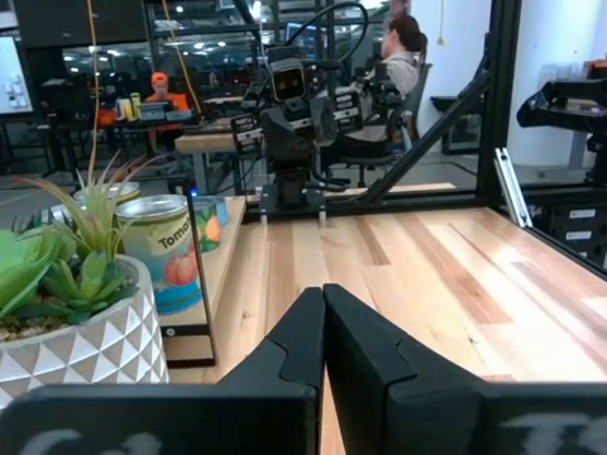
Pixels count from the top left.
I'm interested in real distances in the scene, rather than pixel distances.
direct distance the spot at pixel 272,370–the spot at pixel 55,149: 3.909 m.
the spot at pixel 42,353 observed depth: 0.207 m.
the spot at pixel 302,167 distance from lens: 0.742 m.
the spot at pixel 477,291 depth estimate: 0.488 m.
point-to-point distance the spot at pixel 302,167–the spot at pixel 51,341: 0.576 m.
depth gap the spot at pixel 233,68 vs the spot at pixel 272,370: 3.421 m.
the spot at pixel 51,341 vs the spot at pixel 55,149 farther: The spot at pixel 55,149.
